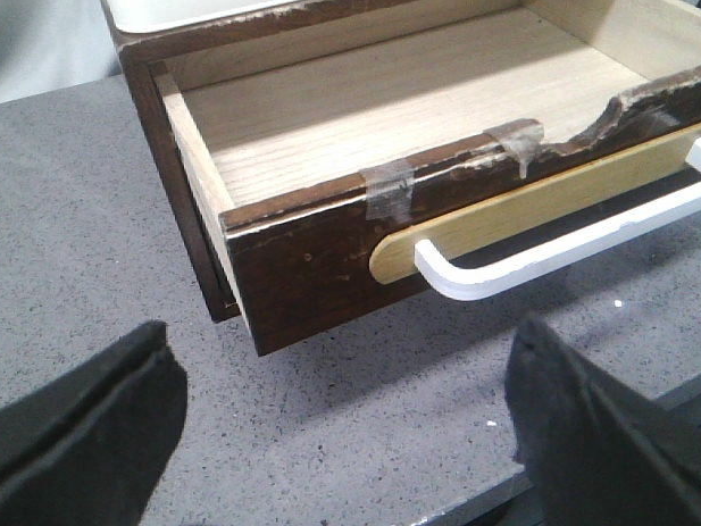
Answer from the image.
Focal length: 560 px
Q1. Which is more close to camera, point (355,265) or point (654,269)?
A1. point (355,265)

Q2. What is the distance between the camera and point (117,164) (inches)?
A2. approx. 21.9 inches

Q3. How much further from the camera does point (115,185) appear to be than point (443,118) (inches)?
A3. approx. 6.9 inches

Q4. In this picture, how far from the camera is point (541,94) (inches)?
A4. approx. 14.4 inches

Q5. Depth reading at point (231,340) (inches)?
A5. approx. 15.6 inches

